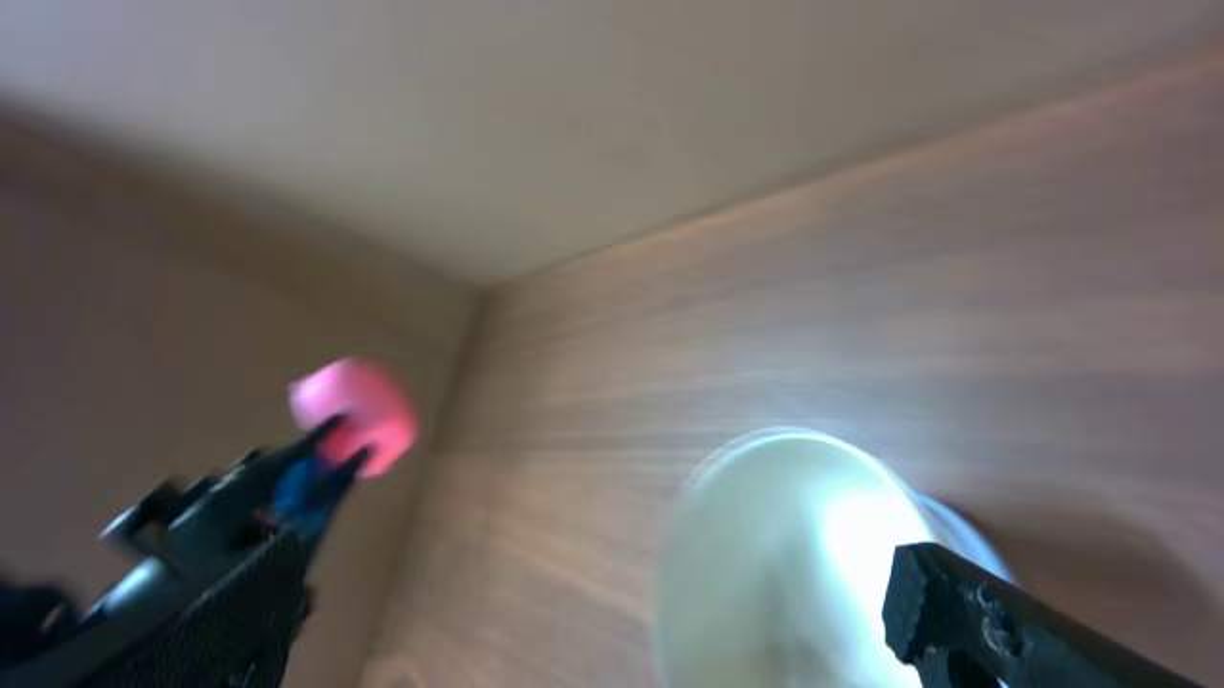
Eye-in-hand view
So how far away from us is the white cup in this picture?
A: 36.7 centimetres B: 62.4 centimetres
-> A
